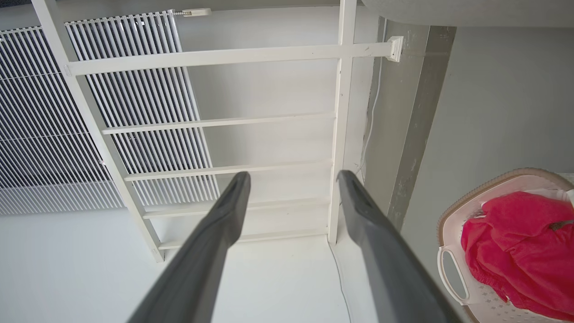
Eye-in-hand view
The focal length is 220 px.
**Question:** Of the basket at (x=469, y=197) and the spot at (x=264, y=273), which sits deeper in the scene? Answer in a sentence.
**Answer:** Between the spot at (x=264, y=273) and the basket at (x=469, y=197), the one that lies farther from the camera is the spot at (x=264, y=273).

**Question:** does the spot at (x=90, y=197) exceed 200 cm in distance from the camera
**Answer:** No.

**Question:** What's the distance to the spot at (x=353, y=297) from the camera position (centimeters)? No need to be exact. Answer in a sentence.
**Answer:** Relative to the camera, the spot at (x=353, y=297) sits at a depth of 106 cm.

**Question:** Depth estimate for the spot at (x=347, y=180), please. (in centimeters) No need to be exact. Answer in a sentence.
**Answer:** Relative to the camera, the spot at (x=347, y=180) sits at a depth of 10 cm.

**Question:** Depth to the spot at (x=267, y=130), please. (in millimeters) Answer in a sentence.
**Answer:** The spot at (x=267, y=130) lies at roughly 1054 mm from the camera.

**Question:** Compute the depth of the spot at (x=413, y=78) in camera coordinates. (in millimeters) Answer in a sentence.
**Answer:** From the lens, the spot at (x=413, y=78) is about 620 mm away.

